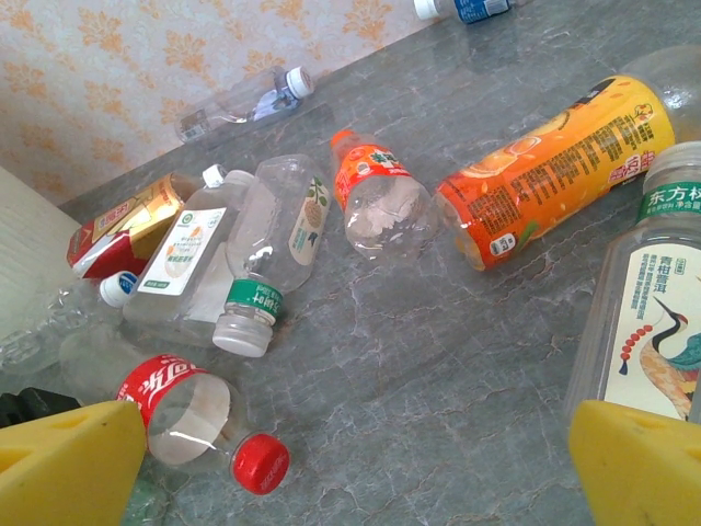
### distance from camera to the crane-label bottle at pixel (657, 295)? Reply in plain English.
By my estimate, the crane-label bottle at pixel (657, 295) is 175mm from the camera.

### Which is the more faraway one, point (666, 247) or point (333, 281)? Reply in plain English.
From the camera's viewpoint, the farther of point (666, 247) and point (333, 281) is point (333, 281).

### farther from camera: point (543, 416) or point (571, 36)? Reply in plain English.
Seen from the camera, of point (543, 416) and point (571, 36) the further one is point (571, 36).

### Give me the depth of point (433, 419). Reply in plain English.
The distance between the lens and point (433, 419) is 249mm.

